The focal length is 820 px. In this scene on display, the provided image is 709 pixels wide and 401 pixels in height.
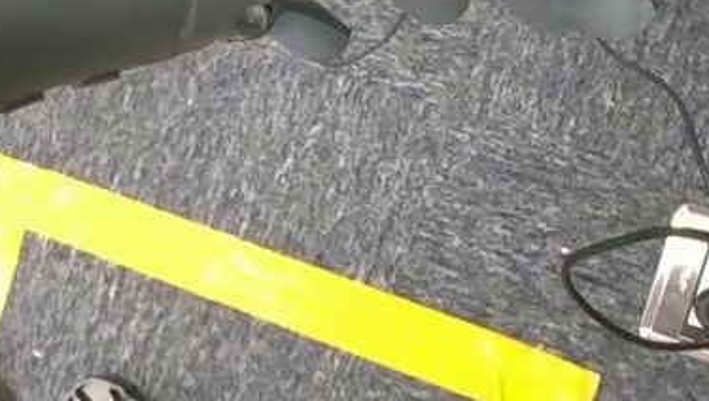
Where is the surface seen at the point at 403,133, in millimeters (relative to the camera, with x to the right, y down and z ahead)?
(40, -53, 647)

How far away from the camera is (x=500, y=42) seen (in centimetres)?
62.8

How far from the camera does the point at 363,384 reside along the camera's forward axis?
65.1cm

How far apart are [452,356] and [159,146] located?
298mm

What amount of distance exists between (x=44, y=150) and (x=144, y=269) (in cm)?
13.8

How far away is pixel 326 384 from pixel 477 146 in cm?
22.5

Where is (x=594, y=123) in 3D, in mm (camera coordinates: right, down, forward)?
(184, -59, 609)

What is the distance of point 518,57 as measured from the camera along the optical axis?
62.4cm

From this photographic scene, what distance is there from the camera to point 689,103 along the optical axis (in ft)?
1.939

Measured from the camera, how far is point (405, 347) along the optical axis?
64.3 cm

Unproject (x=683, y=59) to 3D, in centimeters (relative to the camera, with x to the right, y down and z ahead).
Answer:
(24.8, -10.6, 59.2)

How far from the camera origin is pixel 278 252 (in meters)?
0.672

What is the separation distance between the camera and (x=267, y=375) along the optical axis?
67.2 centimetres

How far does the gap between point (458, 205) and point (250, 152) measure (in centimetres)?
17.7

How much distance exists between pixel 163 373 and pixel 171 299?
0.062 meters

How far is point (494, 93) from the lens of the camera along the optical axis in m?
0.629

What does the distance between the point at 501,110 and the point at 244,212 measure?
0.736ft

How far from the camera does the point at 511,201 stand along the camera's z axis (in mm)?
624
